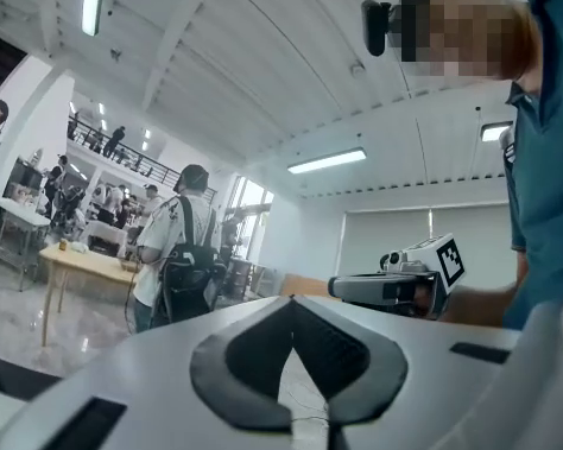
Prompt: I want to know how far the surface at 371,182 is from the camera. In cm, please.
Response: Roughly 303.6 centimetres.

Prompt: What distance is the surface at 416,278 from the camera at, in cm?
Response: Roughly 18.2 centimetres.

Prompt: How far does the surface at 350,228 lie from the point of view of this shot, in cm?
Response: Roughly 367.1 centimetres.

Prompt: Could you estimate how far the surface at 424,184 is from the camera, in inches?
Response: Roughly 103.2 inches.

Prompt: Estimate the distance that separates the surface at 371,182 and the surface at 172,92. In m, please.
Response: Roughly 3.508 metres.

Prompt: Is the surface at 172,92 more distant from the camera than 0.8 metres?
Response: Yep.

